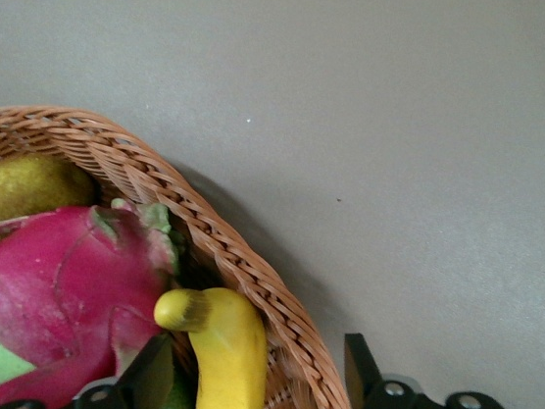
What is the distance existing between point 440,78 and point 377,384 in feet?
0.672

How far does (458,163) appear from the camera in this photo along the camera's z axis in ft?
0.784

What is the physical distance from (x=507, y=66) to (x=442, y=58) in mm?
40

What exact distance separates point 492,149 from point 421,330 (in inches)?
4.85

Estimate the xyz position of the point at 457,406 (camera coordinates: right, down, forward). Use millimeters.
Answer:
(49, 54, 98)

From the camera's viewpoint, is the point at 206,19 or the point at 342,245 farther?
the point at 206,19

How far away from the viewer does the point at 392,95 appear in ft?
0.820

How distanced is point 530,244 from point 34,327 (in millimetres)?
272

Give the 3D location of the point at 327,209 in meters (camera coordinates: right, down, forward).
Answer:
(0.037, 0.003, 0.254)

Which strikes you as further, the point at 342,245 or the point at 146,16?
the point at 146,16

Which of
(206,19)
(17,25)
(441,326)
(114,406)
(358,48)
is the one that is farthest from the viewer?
(17,25)

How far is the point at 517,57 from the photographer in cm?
23.6

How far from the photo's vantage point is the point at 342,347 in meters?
0.246

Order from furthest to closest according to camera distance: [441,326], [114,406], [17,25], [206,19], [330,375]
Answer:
[17,25] → [206,19] → [441,326] → [330,375] → [114,406]

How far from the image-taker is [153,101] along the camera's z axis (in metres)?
0.284

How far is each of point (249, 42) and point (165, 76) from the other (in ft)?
0.220

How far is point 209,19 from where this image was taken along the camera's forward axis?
27.9 centimetres

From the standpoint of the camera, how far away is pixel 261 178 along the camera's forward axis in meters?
0.264

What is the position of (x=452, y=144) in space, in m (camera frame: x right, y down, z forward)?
(0.116, -0.038, 0.240)

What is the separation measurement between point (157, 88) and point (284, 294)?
185mm

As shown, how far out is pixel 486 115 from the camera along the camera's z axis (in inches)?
9.34

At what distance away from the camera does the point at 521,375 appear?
0.223 metres
